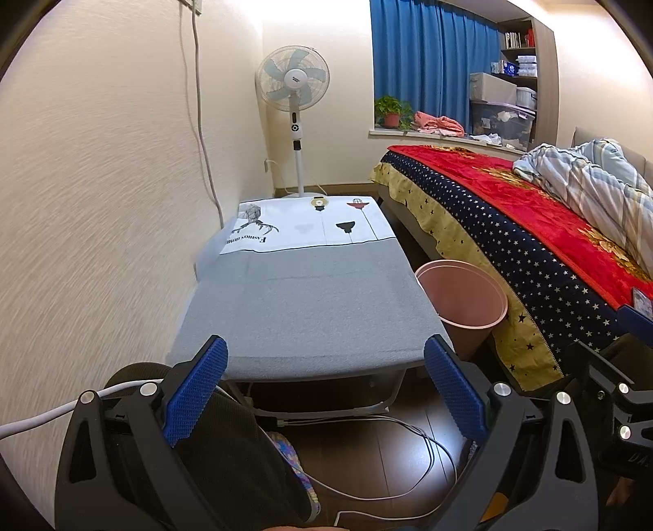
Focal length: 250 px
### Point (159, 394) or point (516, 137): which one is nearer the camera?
Point (159, 394).

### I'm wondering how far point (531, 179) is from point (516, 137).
Approx. 63.5in.

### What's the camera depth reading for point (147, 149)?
Approx. 11.5in.

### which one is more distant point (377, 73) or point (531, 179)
Point (377, 73).

